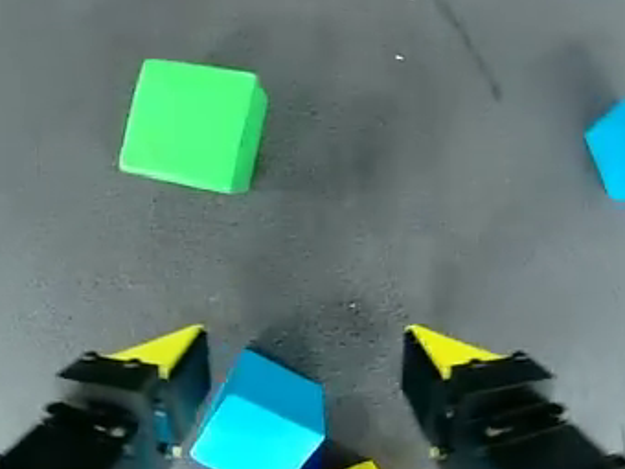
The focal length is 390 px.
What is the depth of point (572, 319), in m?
0.122
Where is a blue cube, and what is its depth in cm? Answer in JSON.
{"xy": [263, 425], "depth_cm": 8.3}
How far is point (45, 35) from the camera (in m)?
0.113
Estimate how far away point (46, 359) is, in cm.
11.7
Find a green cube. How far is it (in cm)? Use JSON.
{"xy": [193, 122], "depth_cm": 8.6}
